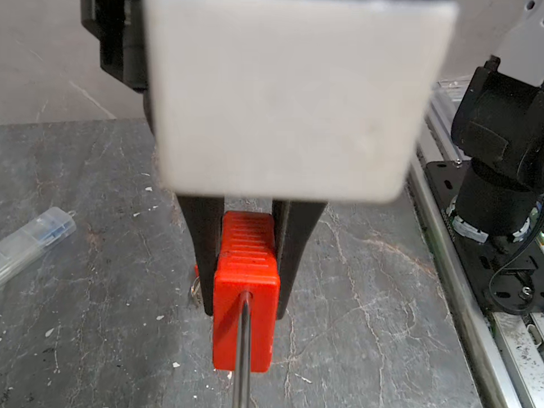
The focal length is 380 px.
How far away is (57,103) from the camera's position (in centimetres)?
67.7

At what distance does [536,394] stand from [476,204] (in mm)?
155

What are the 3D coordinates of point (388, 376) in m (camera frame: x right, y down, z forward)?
(0.090, 0.127, 0.295)

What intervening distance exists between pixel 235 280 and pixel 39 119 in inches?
29.13

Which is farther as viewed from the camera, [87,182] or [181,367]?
[87,182]

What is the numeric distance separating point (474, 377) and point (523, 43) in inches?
9.14

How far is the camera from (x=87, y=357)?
31.0 cm

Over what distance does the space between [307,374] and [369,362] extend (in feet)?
0.167

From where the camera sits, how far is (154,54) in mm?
38

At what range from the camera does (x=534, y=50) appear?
284 mm

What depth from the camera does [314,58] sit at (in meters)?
0.039

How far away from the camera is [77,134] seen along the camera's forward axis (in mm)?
601

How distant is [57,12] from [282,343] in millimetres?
593

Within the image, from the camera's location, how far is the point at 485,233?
37.5cm

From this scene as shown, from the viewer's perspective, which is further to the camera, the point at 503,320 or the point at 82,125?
the point at 82,125

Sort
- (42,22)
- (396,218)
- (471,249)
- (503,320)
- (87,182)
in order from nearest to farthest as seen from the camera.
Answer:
(503,320)
(471,249)
(396,218)
(87,182)
(42,22)

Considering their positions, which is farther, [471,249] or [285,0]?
[471,249]

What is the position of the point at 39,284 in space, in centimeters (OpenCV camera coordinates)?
(-24.6, 8.0, 37.2)

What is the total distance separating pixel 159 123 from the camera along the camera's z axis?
0.138 ft

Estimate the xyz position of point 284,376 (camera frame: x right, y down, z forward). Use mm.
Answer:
(9, 131, 296)

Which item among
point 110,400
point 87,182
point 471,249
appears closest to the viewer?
point 110,400

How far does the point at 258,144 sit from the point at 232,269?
0.079 meters

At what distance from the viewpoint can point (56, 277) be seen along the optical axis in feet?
1.242
